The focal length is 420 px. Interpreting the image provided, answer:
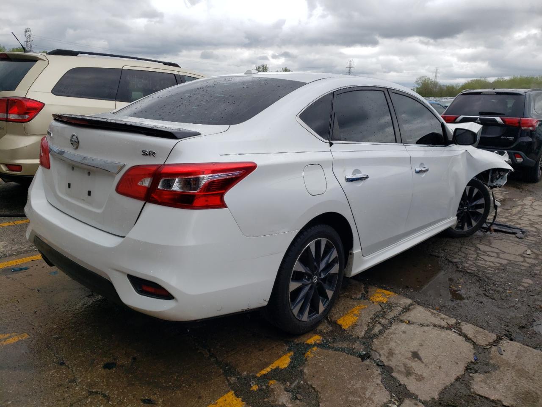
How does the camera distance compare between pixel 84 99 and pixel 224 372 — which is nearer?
pixel 224 372

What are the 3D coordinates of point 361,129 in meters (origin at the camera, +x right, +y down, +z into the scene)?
(0.64, -0.52, 3.01)

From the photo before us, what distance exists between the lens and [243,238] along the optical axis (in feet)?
6.82

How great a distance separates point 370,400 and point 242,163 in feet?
4.48

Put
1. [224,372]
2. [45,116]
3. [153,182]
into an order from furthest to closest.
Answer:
[45,116] > [224,372] > [153,182]

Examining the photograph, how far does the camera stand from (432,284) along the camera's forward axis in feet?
11.9

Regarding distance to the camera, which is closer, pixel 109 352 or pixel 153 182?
pixel 153 182

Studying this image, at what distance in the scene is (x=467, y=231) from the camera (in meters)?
4.77

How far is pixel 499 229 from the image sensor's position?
17.2ft

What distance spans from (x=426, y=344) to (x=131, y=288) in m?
1.85

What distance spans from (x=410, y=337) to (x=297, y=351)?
785mm

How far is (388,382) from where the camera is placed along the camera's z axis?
2.31 meters

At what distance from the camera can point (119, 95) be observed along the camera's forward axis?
538 cm

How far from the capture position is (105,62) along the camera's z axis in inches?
210

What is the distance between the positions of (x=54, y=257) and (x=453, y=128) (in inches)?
151

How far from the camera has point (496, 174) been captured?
4938mm

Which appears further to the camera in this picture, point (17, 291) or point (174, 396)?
point (17, 291)

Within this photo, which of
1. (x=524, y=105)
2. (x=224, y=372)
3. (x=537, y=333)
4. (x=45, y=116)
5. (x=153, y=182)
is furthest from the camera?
(x=524, y=105)

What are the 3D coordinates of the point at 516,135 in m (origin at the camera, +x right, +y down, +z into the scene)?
(4.35, -1.20, 7.51)

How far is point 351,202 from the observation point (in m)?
2.70

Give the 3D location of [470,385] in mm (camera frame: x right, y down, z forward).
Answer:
(1096, 1000, 2332)

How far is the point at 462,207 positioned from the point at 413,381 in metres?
2.84

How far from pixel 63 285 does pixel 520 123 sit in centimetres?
757
